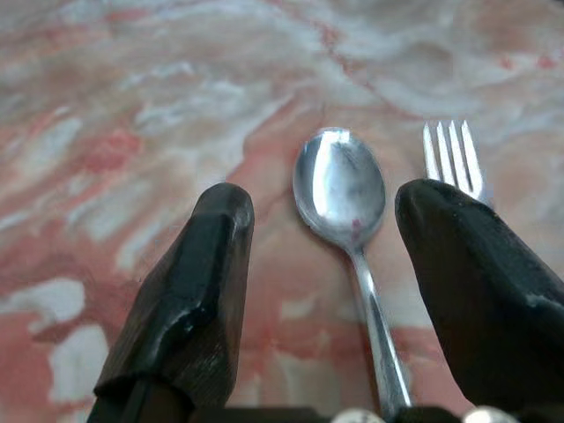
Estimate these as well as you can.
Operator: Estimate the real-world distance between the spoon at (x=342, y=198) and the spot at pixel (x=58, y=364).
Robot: 13.1 centimetres
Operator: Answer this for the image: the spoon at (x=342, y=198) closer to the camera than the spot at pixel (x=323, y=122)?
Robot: Yes
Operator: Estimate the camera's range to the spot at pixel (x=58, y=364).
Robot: 13.5 centimetres
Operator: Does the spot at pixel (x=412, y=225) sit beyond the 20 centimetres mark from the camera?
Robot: No
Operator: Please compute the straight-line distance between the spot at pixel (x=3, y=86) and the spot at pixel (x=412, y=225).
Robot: 39.9 centimetres
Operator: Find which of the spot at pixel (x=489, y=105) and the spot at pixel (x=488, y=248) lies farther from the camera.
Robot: The spot at pixel (x=489, y=105)
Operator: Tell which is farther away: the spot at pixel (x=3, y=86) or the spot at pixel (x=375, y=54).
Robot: The spot at pixel (x=3, y=86)
